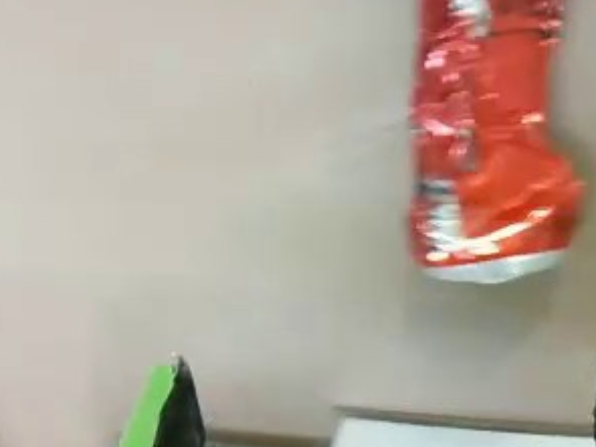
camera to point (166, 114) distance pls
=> 28.8 centimeters.
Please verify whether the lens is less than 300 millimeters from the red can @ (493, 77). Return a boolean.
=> True
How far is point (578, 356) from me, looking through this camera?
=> 25.8 centimeters.
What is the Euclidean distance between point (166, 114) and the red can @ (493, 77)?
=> 13.4 centimeters.
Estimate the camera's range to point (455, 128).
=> 21.8 centimeters.
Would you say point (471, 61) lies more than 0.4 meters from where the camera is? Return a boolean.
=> False
